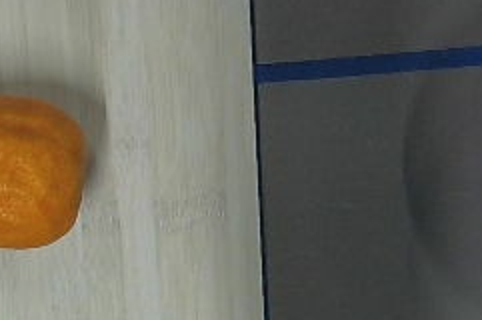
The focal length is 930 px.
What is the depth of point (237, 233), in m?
0.485
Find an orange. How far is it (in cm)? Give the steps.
Location: (13, 169)
Opposite edges: (2, 249), (19, 96)
Apparent span = sqrt((19 - 2)^2 + (249 - 96)^2) = 154 px
Real span ≈ 7.3 cm
Distance from the camera = focal length * real span / apparent span = 930 * 7.3 / 154 = 44.1 cm
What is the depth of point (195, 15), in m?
0.464
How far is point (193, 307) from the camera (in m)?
0.493
